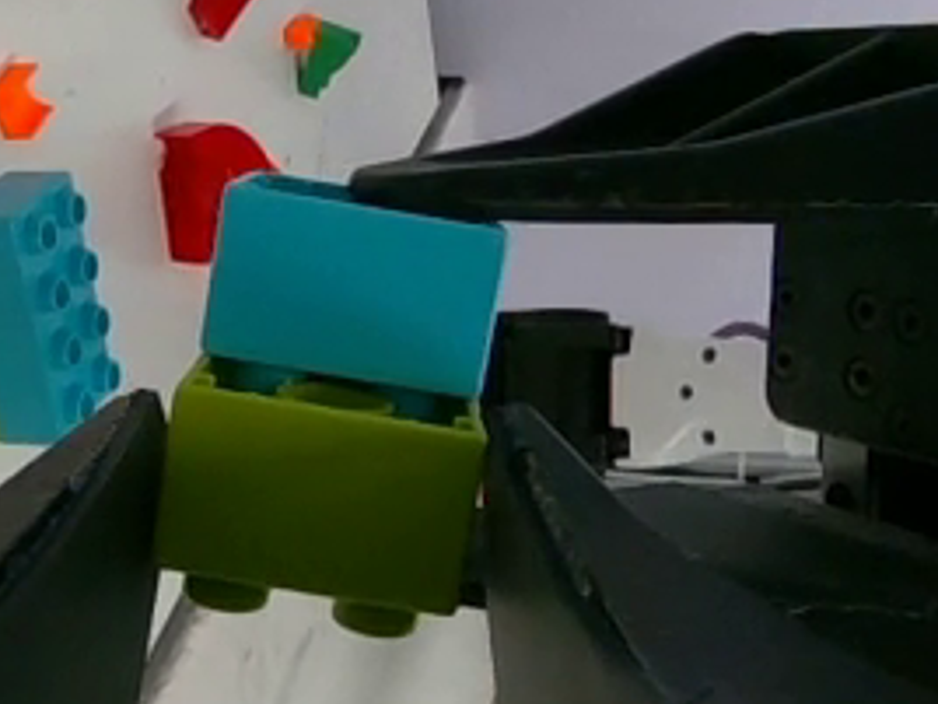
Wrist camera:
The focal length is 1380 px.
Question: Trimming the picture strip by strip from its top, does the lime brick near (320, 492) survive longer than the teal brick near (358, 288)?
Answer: yes

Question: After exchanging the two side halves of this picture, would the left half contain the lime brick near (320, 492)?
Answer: no

